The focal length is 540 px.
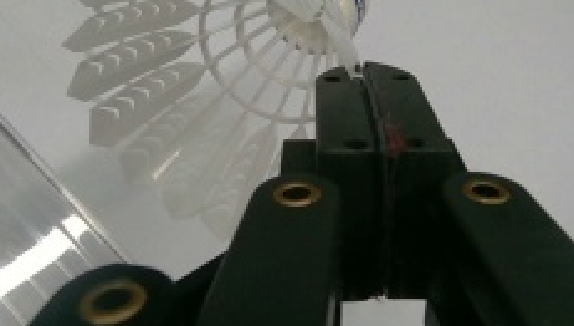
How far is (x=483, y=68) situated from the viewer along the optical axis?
11.32 inches

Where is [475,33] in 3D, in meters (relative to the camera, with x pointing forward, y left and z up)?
(0.298, -0.108, 0.074)

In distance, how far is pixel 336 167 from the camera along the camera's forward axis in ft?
0.29

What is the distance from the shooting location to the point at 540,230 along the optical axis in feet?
0.23

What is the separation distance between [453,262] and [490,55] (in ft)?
0.81

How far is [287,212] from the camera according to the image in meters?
0.08

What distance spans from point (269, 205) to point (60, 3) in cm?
23.1

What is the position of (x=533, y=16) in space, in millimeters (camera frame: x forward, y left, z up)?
(313, -149, 89)

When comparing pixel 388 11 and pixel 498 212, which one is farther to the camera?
pixel 388 11

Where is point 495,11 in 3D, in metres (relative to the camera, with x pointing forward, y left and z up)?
(0.309, -0.125, 0.091)

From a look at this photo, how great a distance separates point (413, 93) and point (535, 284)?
2.35 inches

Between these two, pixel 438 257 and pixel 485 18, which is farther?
pixel 485 18

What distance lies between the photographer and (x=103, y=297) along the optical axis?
0.07 m

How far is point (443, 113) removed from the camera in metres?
0.27

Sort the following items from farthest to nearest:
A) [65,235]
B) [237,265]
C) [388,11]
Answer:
1. [388,11]
2. [65,235]
3. [237,265]

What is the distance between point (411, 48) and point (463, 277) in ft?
0.76

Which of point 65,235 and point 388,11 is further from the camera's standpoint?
point 388,11

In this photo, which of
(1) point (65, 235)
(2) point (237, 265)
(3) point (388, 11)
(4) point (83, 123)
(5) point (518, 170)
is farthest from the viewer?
(3) point (388, 11)

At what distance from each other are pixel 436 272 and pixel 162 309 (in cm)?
4.4

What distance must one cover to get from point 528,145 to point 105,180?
20.3 cm

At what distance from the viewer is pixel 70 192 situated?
225 mm

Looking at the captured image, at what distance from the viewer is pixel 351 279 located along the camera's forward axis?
3.55 inches

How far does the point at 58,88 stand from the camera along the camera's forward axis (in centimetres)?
24.6
